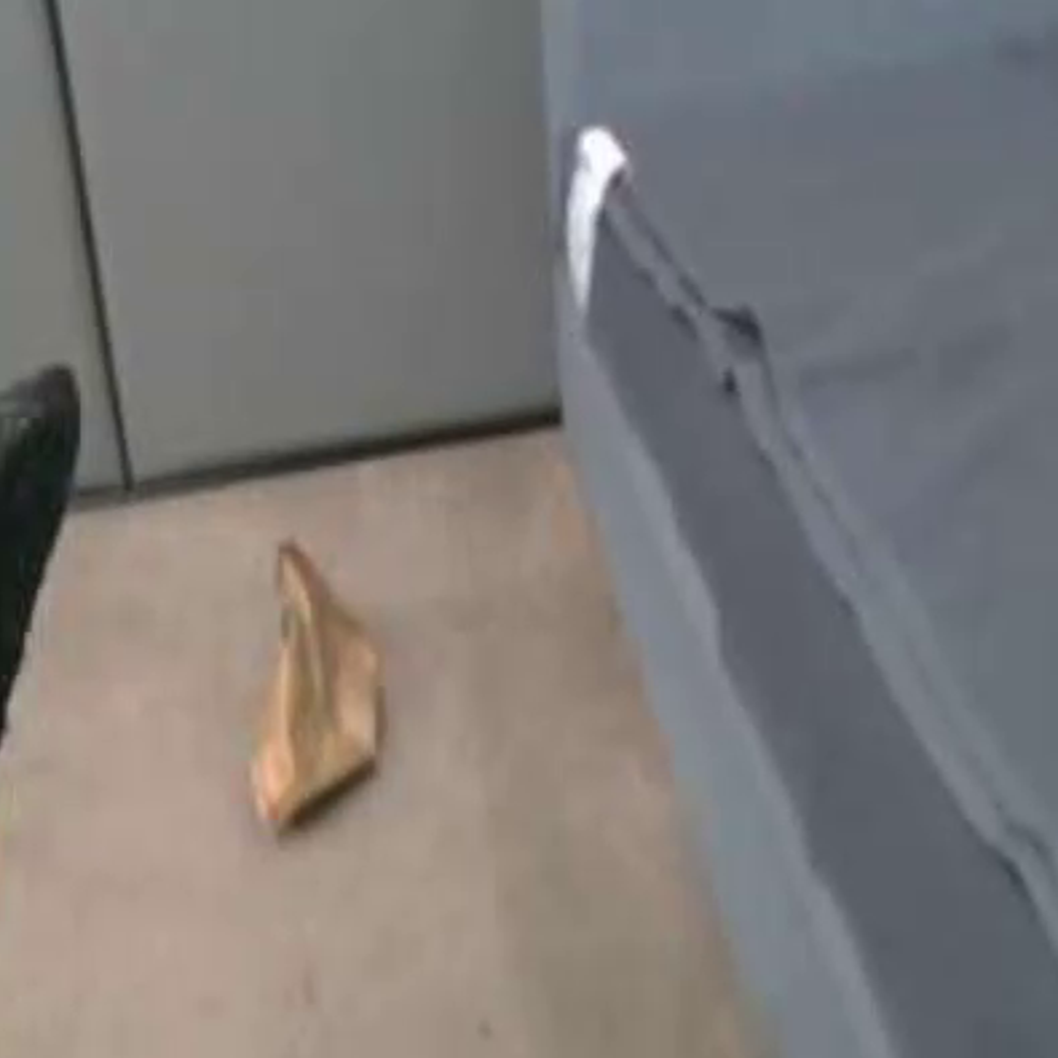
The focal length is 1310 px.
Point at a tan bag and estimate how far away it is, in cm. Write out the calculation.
Pixel: (320, 689)
Edges: (266, 684), (383, 698)
Span in pixels = sqrt((383 - 266)^2 + (698 - 684)^2) = 118 px
Real span: about 8.3 cm
Depth = focal length * real span / span in pixels = 1310 * 8.3 / 118 = 92.1 cm
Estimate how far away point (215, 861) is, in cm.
82.1
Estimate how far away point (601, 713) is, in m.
0.906
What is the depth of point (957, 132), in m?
0.759
